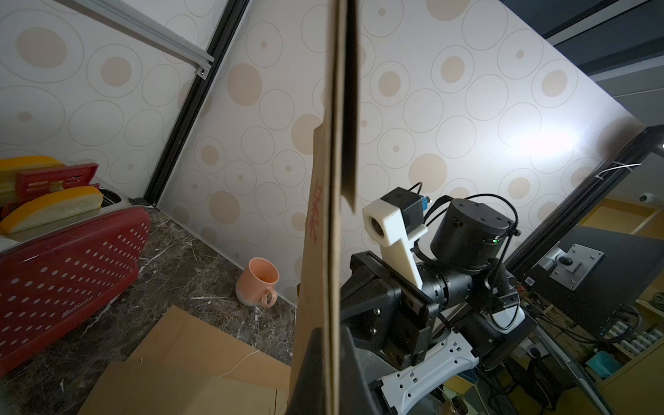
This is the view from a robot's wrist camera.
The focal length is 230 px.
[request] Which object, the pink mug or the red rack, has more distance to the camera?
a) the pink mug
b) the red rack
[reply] a
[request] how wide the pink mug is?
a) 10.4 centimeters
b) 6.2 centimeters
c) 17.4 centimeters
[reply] a
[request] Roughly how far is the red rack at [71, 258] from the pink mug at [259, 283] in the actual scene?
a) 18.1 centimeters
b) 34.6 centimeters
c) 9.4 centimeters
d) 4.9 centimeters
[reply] b
